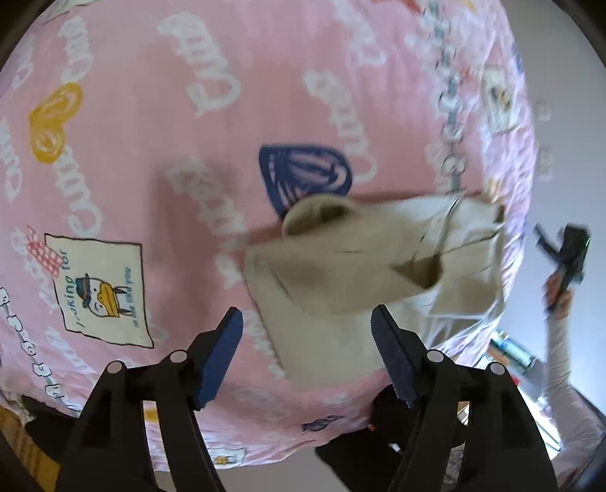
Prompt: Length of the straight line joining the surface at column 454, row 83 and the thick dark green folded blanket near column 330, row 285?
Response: I'd need a view that shows the thick dark green folded blanket, and this one doesn't.

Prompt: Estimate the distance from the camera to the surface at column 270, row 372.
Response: About 0.36 meters.

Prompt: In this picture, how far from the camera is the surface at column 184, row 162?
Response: About 0.22 meters.

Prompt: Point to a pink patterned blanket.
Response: column 157, row 123

